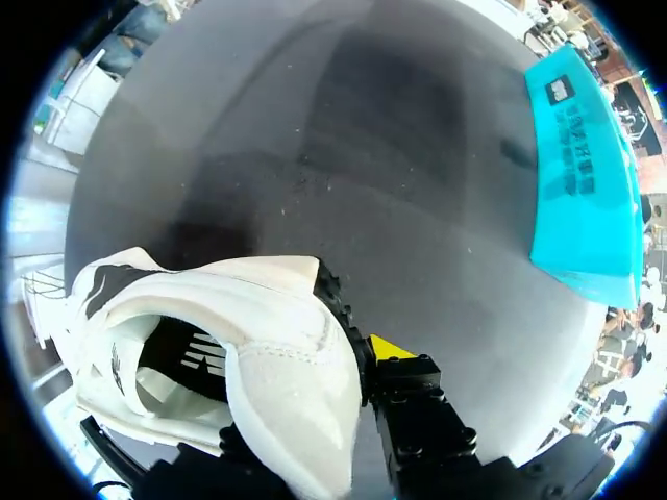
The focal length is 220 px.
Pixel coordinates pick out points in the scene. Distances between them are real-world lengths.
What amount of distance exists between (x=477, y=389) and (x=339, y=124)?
0.32 m

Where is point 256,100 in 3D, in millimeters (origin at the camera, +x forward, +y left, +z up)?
(146, 81, 138)

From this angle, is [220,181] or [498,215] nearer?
[220,181]

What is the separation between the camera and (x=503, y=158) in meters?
0.18

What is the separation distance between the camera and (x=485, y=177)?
178 millimetres

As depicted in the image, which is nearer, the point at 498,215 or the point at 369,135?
the point at 369,135

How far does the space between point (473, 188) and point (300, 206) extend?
0.518ft

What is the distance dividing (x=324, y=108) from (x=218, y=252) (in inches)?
5.78

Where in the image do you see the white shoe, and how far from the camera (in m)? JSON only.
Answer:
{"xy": [241, 345], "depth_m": 0.058}

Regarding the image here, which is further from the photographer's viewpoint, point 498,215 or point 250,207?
point 498,215

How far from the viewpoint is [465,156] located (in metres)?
0.17

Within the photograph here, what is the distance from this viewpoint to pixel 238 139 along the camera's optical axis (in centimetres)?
14.7

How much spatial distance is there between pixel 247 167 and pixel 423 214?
0.15 meters

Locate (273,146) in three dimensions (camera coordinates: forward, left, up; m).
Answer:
(0.152, 0.059, 0.087)

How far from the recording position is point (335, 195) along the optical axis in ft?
0.53

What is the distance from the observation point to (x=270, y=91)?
147 millimetres

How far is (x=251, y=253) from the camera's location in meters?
0.15

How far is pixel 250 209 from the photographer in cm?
15.2
